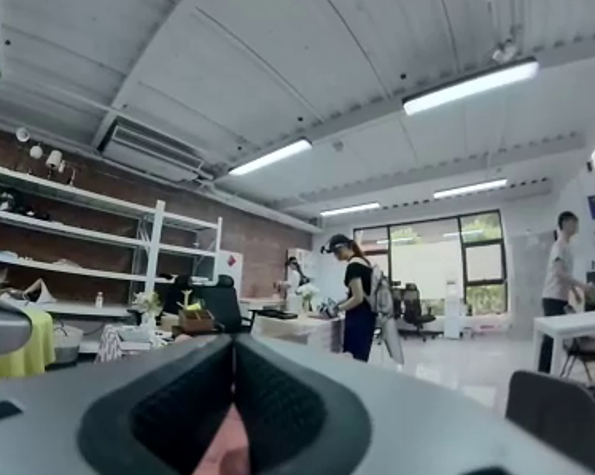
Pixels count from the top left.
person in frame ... true
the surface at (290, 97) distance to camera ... 2.26 meters
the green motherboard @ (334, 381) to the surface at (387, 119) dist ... green motherboard not visible
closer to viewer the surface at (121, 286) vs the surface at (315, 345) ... the surface at (315, 345)
